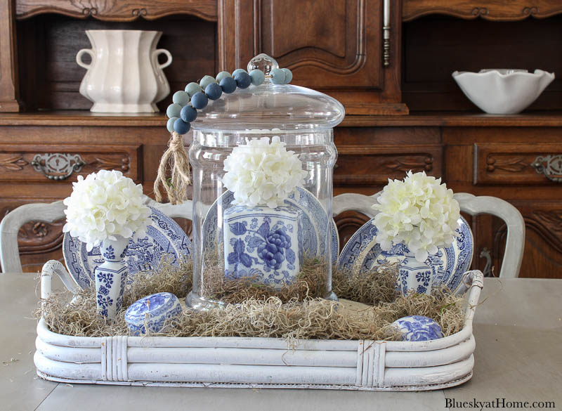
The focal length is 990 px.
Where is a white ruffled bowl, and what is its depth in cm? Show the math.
Pixel: (503, 88)
Opposite edges: (461, 88), (549, 83)
Apparent size = sqrt((549 - 461)^2 + (88 - 83)^2) = 88 px
Physical size: about 27.3 cm
Depth = focal length * physical size / apparent size = 990 * 27.3 / 88 = 307.1 cm
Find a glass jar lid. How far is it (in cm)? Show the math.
Pixel: (270, 107)
Opposite edges: (197, 114), (342, 105)
Apparent size = sqrt((342 - 197)^2 + (114 - 105)^2) = 145 px
Physical size: about 25.1 cm
Depth = focal length * physical size / apparent size = 990 * 25.1 / 145 = 171.4 cm
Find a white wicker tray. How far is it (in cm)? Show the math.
Pixel: (259, 358)
Opposite edges: (34, 358), (473, 362)
Apparent size = sqrt((473 - 34)^2 + (362 - 358)^2) = 439 px
Physical size: about 64.8 cm
Depth = focal length * physical size / apparent size = 990 * 64.8 / 439 = 146.1 cm
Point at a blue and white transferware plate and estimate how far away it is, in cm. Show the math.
Pixel: (438, 261)
Opposite edges: (341, 250), (471, 258)
Apparent size = sqrt((471 - 341)^2 + (258 - 250)^2) = 130 px
Physical size: about 24.6 cm
Depth = focal length * physical size / apparent size = 990 * 24.6 / 130 = 187.3 cm
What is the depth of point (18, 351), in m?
1.583
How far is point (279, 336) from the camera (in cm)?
149.9
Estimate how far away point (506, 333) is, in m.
1.677
